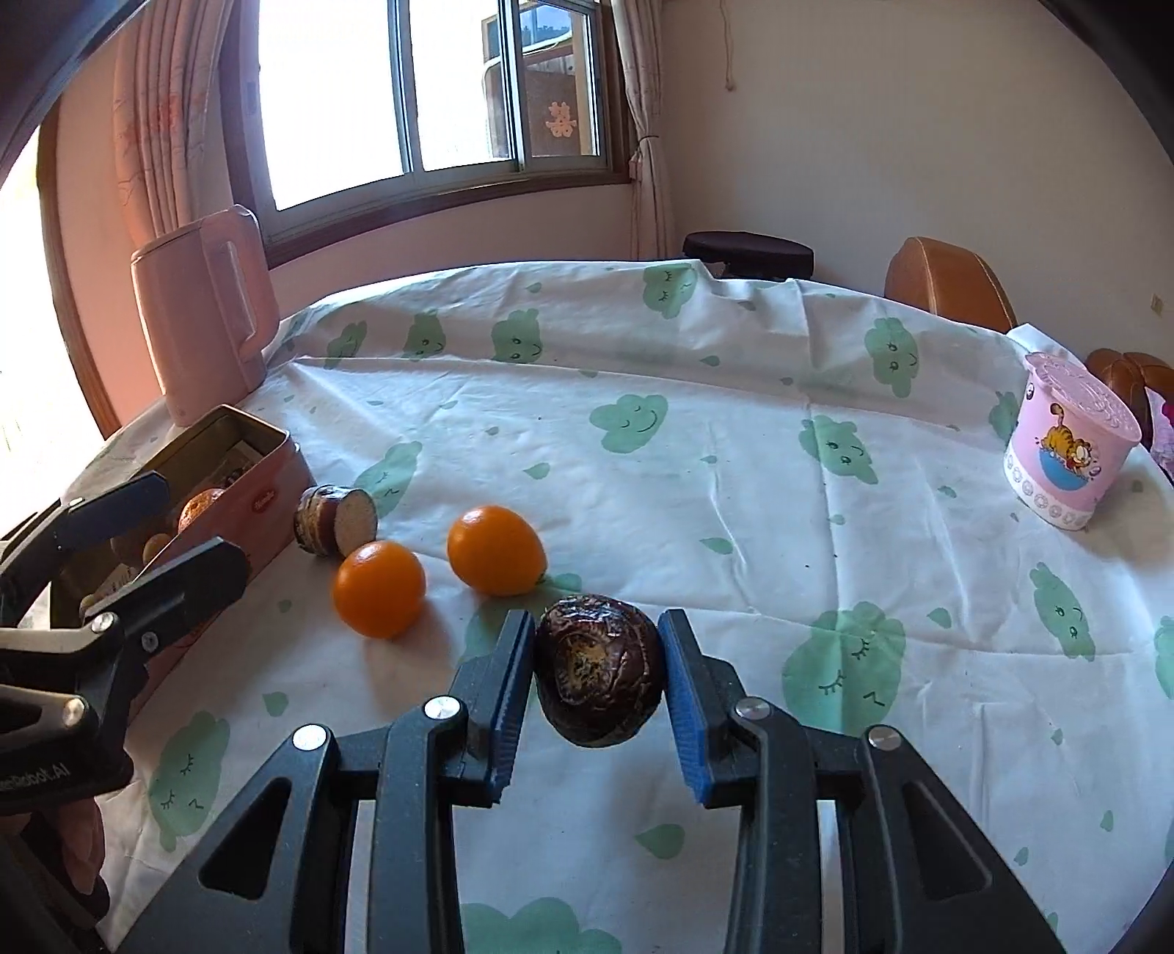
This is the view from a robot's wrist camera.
Tap the dark wrinkled fruit at (596, 650) on its left side, camera view. Does the dark wrinkled fruit at (596, 650) end up closer or farther, relative to the dark snack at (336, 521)?
Answer:
farther
Which half, bottom or top, does the dark snack occupy after the frame is given a three-quarter turn clockwise?
Answer:
bottom
Would a student be correct in claiming the camera is closer to the dark snack than to the dark wrinkled fruit at (596, 650)?
Answer:
no
